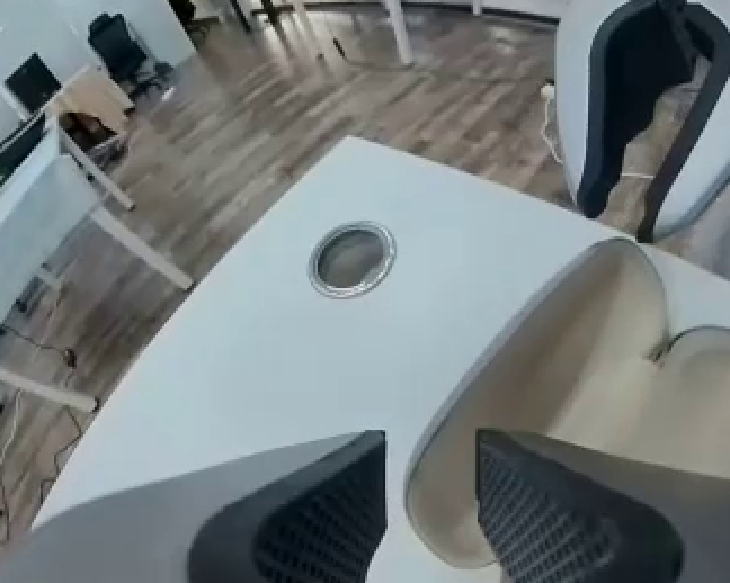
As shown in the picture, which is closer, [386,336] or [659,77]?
[659,77]

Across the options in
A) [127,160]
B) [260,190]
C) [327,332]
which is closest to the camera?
[327,332]

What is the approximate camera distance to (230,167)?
71.99 inches

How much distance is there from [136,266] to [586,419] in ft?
6.80

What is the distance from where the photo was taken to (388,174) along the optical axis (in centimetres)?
28.4

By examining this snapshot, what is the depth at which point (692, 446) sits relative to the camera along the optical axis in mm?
119

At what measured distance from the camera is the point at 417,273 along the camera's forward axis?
231 mm

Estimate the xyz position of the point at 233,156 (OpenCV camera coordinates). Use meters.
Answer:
(-0.786, -0.769, 1.884)

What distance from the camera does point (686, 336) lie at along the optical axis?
0.14 metres

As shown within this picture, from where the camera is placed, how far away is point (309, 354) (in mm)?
230

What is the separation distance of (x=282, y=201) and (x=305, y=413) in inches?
7.61

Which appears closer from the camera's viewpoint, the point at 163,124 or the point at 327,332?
the point at 327,332

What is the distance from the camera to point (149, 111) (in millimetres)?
2948

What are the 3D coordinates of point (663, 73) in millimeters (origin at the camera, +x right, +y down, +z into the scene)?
(132, -100, 100)

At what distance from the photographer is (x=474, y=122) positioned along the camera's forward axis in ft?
4.56

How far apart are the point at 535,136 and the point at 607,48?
4.676 ft

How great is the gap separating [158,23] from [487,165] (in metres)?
4.47

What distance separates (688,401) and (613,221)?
3.607 feet

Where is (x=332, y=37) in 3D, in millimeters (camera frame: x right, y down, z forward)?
(-341, -2067, 2394)

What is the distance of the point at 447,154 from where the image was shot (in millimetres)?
1340

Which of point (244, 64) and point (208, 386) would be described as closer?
point (208, 386)

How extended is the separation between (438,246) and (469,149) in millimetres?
1279

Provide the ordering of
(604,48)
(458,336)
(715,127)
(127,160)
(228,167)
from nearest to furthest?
(715,127) < (604,48) < (458,336) < (228,167) < (127,160)
